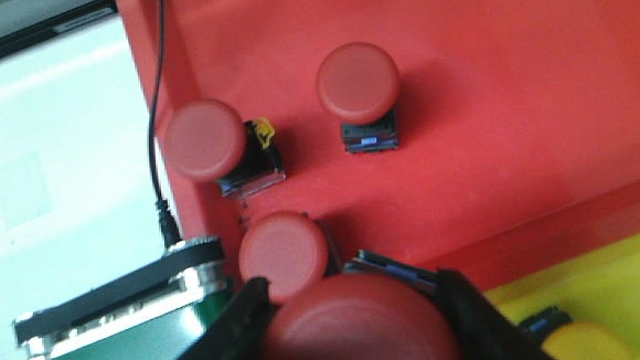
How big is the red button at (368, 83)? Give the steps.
Physical size ~ 3.8 cm
Edge pixels: (317, 83), (400, 83)
Size in pixels = 400 - 317 = 83 px
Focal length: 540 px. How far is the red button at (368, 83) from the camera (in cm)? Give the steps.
Distance = focal length * physical size / size in pixels = 540 * 3.8 / 83 = 24.7 cm
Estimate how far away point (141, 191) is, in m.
0.328
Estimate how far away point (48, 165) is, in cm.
33.8
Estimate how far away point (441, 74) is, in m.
0.321
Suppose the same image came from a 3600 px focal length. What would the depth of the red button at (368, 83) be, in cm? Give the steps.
Distance = focal length * physical size / size in pixels = 3600 * 3.8 / 83 = 164.8 cm
